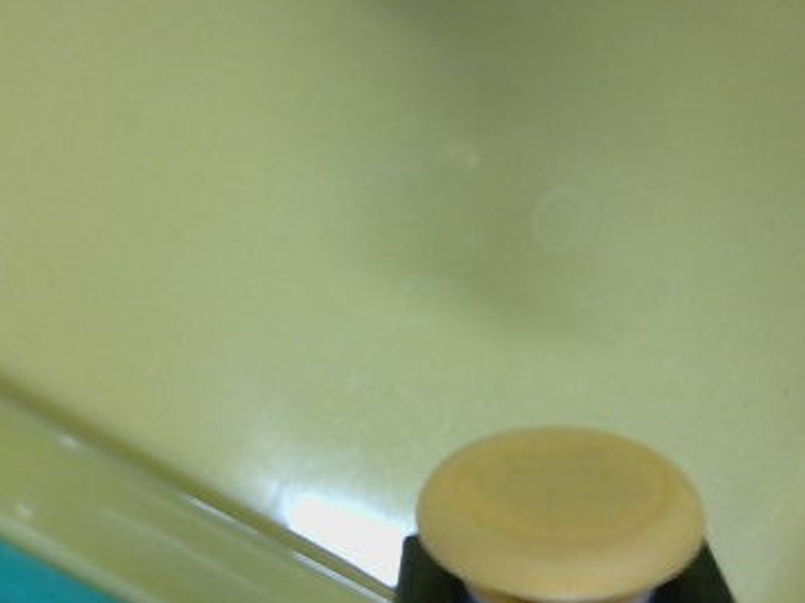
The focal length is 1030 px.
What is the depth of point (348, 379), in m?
0.255
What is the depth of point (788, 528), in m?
0.269
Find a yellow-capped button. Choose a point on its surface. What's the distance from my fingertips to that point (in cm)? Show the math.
Where the fingertips would meet: at (551, 597), depth ~ 16.0 cm
Yellow-capped button: at (543, 515), depth ~ 14.1 cm
Forward = object depth - fingertip depth = 14.1 - 16.0 = -1.9 cm
Right of the fingertips ~ -0.2 cm
Down from the fingertips ~ -1.8 cm
Straight-line distance = sqrt(forward**2 + right**2 + down**2) = sqrt((-1.9)**2 + (-0.2)**2 + (-1.8)**2) = 2.6 cm
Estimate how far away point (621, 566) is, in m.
0.133
